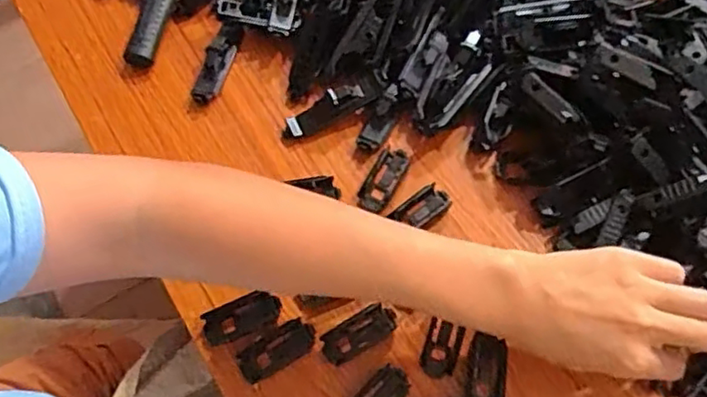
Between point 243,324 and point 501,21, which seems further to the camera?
point 501,21

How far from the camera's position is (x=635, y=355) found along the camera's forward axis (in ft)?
1.10

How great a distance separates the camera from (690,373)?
397mm

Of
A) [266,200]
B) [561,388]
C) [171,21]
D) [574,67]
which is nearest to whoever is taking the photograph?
[266,200]

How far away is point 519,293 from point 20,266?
9.42 inches

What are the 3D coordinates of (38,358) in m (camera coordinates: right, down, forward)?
(-0.289, 0.147, 0.596)

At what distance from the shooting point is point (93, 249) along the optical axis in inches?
11.62

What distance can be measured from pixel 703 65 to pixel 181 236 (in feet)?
1.11

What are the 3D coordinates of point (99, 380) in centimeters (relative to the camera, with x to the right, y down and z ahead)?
(-22.4, 16.0, 57.3)

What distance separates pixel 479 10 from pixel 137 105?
0.871 ft

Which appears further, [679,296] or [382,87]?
[382,87]

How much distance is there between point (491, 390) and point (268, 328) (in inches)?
5.66

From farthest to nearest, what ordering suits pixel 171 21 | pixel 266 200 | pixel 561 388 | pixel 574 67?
pixel 171 21
pixel 574 67
pixel 561 388
pixel 266 200

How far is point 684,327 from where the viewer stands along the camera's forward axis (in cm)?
33.8

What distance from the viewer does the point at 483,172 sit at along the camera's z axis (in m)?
0.46

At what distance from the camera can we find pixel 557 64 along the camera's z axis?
44.1cm

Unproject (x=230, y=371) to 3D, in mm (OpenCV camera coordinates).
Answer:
(-76, 108, 403)

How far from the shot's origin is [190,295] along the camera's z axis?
0.42 m

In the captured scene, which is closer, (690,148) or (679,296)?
(679,296)

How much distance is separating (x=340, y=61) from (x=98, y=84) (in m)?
0.19

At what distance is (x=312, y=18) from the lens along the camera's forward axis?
486 millimetres

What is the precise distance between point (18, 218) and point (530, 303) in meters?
0.25

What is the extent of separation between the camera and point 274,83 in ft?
1.61
